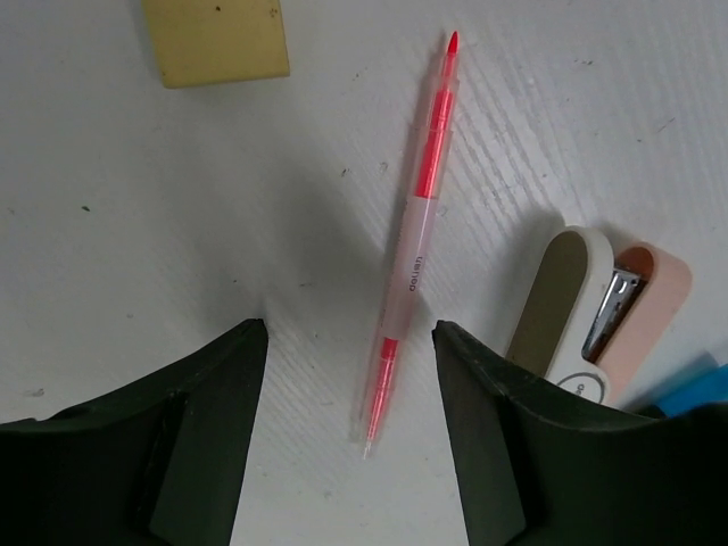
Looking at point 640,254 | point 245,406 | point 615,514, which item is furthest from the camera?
point 640,254

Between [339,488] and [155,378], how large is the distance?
0.377 ft

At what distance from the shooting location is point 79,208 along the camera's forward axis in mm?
131

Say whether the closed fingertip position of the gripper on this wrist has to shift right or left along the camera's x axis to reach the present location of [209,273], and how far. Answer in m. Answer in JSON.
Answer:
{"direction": "left", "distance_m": 0.045}

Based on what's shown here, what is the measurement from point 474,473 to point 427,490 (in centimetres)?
10.5

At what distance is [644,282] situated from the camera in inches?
5.46

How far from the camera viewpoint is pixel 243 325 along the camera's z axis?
0.134 metres

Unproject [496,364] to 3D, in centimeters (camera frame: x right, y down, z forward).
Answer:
(2.9, 1.9, 10.0)

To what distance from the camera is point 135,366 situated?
0.152 metres

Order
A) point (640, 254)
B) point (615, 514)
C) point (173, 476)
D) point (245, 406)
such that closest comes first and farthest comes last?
1. point (615, 514)
2. point (173, 476)
3. point (245, 406)
4. point (640, 254)

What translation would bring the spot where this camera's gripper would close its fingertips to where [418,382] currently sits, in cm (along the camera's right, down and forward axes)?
(2.5, 2.2, 1.7)

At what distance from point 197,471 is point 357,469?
0.103 meters

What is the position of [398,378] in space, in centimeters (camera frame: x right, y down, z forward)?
(1.2, 3.7, 16.6)

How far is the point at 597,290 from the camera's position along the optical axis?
0.131 m

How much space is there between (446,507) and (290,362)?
10.0cm

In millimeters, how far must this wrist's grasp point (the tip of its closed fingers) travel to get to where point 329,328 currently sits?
9

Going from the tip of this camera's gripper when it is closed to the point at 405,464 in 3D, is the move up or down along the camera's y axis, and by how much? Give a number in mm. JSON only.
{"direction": "down", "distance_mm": 59}

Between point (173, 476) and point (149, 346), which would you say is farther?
point (149, 346)

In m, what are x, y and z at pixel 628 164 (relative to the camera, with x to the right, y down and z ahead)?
(0.086, -0.038, 0.144)

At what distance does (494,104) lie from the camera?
133 mm

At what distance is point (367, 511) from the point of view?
0.619ft

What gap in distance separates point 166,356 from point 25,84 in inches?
3.47

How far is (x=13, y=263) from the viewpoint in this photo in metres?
0.134

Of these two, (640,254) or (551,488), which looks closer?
(551,488)

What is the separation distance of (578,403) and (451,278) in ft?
0.258

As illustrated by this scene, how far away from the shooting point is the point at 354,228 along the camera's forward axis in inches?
5.59

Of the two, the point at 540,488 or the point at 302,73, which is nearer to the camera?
the point at 540,488
